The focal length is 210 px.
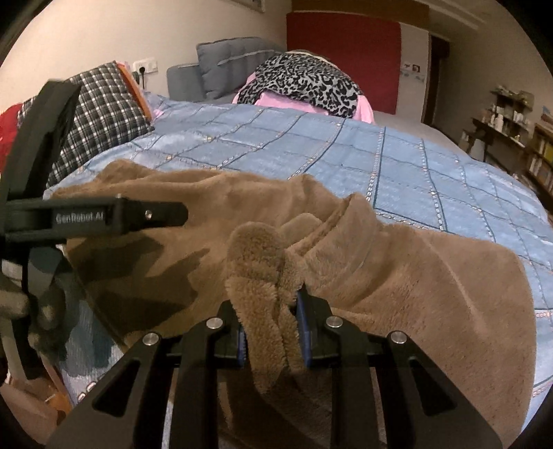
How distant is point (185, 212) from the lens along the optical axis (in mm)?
154

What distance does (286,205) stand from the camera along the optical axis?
0.21 meters

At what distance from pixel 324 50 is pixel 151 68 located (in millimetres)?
2856

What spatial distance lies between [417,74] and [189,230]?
4215 mm

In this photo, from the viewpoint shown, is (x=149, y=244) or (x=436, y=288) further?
(x=149, y=244)

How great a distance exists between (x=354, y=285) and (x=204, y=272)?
11.5cm

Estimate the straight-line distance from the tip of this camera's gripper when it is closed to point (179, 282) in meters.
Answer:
0.08

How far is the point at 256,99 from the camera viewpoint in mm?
987

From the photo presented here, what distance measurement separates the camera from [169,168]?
1.203ft

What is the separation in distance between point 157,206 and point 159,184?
11.5 centimetres

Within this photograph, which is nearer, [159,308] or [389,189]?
[159,308]

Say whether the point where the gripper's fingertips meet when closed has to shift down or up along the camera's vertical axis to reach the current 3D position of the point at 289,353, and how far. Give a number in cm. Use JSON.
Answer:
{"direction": "down", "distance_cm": 2.0}

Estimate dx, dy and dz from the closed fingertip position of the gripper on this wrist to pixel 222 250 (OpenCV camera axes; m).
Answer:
(-0.048, -0.016, 0.060)

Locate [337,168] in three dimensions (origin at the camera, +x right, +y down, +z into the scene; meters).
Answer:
(0.120, -0.115, 0.382)

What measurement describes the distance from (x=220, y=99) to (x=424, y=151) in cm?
126.2

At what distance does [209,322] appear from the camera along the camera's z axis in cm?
7.6

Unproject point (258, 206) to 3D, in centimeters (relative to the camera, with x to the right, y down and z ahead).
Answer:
(-1.6, -2.2, 21.8)

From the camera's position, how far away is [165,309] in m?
0.14

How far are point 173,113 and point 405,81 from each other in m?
3.78

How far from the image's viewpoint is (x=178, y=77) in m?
0.99

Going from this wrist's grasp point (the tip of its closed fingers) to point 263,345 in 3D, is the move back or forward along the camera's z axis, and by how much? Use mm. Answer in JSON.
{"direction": "back", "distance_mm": 52}

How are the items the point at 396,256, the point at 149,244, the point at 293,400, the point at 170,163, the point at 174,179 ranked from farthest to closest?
1. the point at 170,163
2. the point at 174,179
3. the point at 149,244
4. the point at 396,256
5. the point at 293,400

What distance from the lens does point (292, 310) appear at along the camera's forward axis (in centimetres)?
9.5

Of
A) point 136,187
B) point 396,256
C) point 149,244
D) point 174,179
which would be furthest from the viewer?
point 174,179

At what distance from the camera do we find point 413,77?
2.35 metres

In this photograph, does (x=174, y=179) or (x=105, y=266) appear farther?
(x=174, y=179)

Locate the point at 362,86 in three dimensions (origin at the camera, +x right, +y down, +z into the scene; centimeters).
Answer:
(135.7, -217.2, 253.1)
